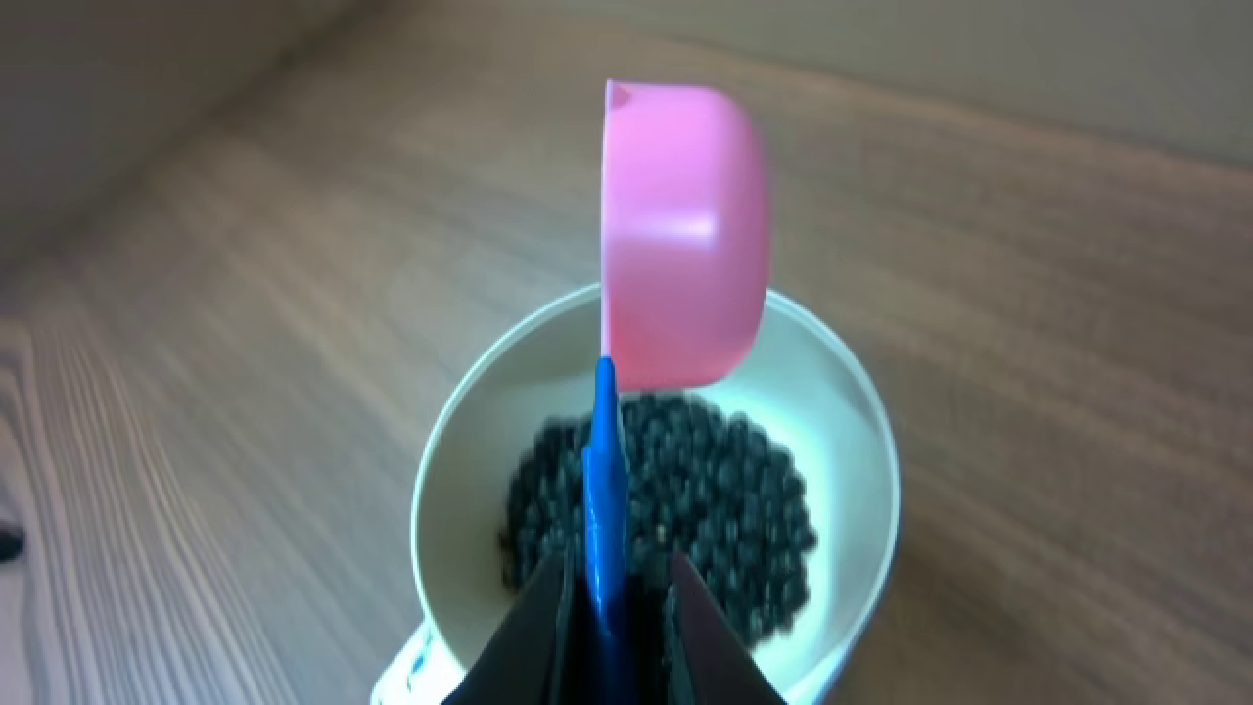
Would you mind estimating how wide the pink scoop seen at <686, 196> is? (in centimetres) 3.6cm
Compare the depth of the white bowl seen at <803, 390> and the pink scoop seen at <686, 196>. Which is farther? the white bowl
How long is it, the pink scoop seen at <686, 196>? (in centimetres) 7.0cm
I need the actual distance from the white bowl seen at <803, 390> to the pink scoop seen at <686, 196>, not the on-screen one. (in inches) 5.4in
